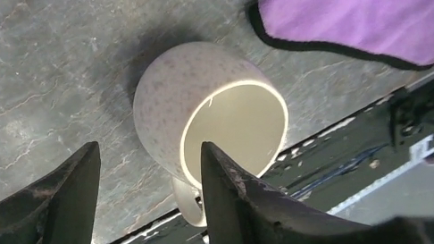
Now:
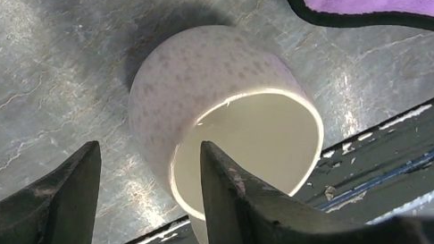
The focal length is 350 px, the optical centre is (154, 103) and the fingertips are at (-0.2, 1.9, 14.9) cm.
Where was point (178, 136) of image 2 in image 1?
[188, 116]
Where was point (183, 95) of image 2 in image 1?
[191, 85]
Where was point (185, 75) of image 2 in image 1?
[190, 72]
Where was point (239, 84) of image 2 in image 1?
[232, 77]
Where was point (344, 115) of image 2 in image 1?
[292, 124]
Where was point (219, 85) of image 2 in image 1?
[218, 77]
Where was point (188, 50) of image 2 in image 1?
[189, 56]
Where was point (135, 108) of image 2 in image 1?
[146, 101]
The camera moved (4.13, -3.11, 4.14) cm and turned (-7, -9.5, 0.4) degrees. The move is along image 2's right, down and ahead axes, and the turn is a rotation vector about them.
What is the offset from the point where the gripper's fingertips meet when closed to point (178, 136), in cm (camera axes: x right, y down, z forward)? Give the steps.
In image 1: (188, 116)
Lens distortion: small
With the camera's turn undone = (188, 116) rotated by (7, 9.5, -0.4) degrees = (248, 72)
Disparity in x = 248 - 178 = 70 px
Pixels from centre = 248 - 154 = 94 px
Depth = (focal length · move right - pixels from centre · move ahead) / disparity = (350 · 4.13 - 94 · 4.14) / 70 = (1445.5 - 389.16) / 70 = 1056.34 / 70 = 15.1 cm
Right of the camera = (x - centre x) · depth / focal length = (178 - 154) · 15.1 / 350 = 1.0 cm
Down from the camera = (y - centre y) · depth / focal length = (136 - 103) · 15.1 / 350 = 1.4 cm
From the fingertips = (right, down, depth) - fingertips = (1.0, 1.4, 15.1) - (-0.2, 1.9, 14.9) = (1.2, -0.5, 0.2) cm
Between the fingers? yes
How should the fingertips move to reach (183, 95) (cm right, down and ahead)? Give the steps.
In image 1: (191, 85)
Lens distortion: small
With the camera's turn undone = (191, 85) rotated by (7, 9.5, -0.4) degrees = (252, 40)
Disparity in x = 252 - 183 = 69 px
Pixels from centre = 252 - 154 = 98 px
Depth = (focal length · move right - pixels from centre · move ahead) / disparity = (350 · 4.13 - 98 · 4.14) / 69 = (1445.5 - 405.72) / 69 = 1039.78 / 69 = 15.1 cm
Right of the camera = (x - centre x) · depth / focal length = (183 - 154) · 15.1 / 350 = 1.3 cm
Down from the camera = (y - centre y) · depth / focal length = (95 - 103) · 15.1 / 350 = -0.3 cm
From the fingertips = (right, down, depth) - fingertips = (1.3, -0.3, 15.1) - (-0.2, 1.9, 14.9) = (1.5, -2.2, 0.2) cm
Between the fingers? no
